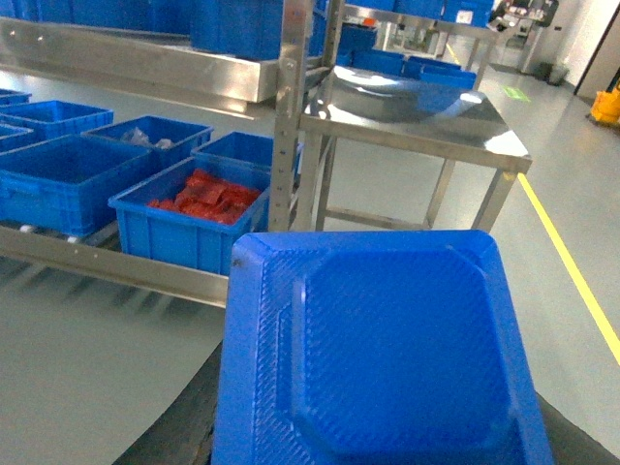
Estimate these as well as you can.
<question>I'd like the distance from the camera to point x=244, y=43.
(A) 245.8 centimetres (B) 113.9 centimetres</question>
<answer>B</answer>
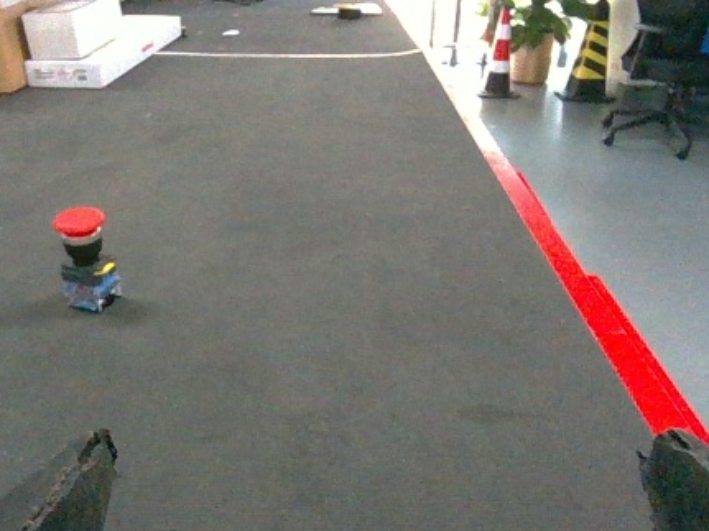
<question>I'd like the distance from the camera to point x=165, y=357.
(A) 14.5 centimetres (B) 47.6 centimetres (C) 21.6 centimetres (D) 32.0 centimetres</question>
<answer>B</answer>
